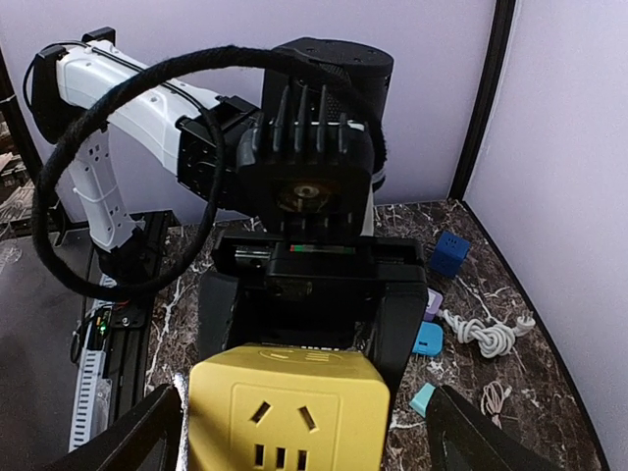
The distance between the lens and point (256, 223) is 72.2 cm.
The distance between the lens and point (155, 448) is 7.8 cm.
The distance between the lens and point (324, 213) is 10.6 cm.
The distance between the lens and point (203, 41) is 50.5 cm.
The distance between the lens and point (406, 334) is 12.9 cm.
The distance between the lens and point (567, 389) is 42.3 cm.
